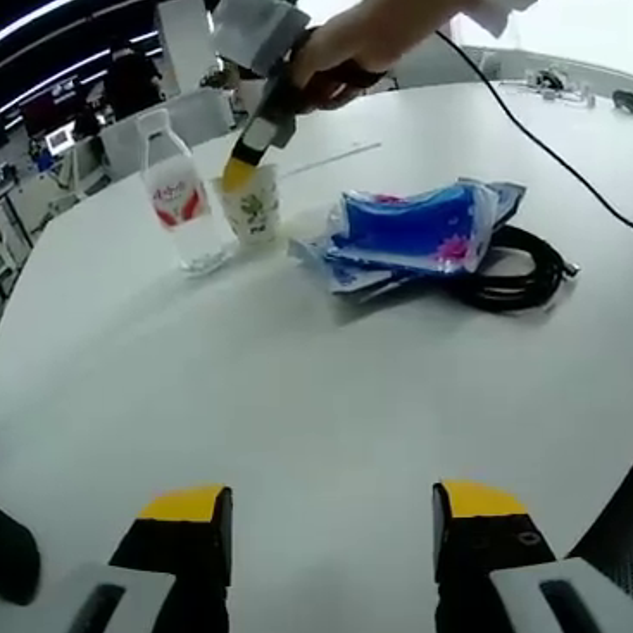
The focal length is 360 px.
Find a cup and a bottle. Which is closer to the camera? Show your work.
Cup: pixel (249, 209), depth ≈ 34.2 cm
Bottle: pixel (173, 180), depth ≈ 28.9 cm
Compare the depths: 28.9 < 34.2
Closer: bottle
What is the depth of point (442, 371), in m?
0.224
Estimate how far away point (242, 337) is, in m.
0.280
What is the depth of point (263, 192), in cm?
33.9
